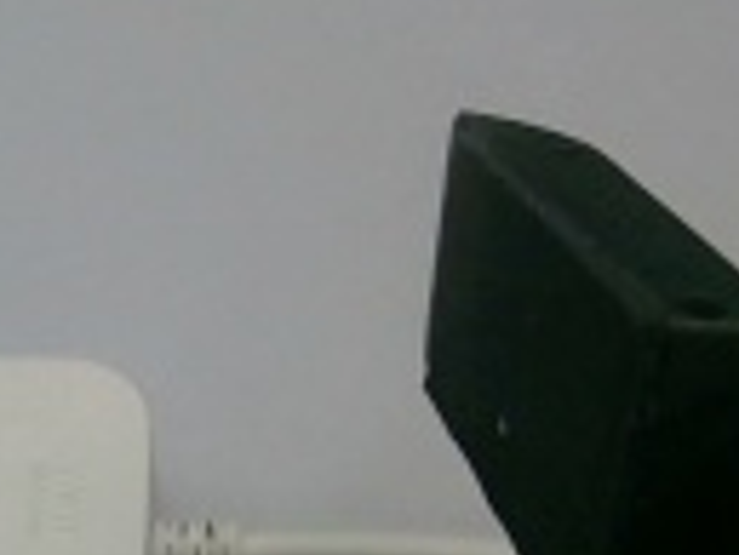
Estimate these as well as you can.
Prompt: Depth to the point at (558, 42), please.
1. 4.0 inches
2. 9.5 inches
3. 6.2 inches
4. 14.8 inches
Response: 4. 14.8 inches

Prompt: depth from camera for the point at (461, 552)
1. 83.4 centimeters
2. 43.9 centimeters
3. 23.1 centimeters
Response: 3. 23.1 centimeters

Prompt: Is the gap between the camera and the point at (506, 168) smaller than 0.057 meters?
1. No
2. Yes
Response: 1. No

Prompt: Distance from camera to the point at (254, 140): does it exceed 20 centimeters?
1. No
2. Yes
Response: 2. Yes

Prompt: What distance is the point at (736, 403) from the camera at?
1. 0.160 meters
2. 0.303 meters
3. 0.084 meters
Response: 3. 0.084 meters

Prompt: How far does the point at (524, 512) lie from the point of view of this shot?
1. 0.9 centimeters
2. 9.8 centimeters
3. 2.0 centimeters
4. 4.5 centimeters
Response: 2. 9.8 centimeters

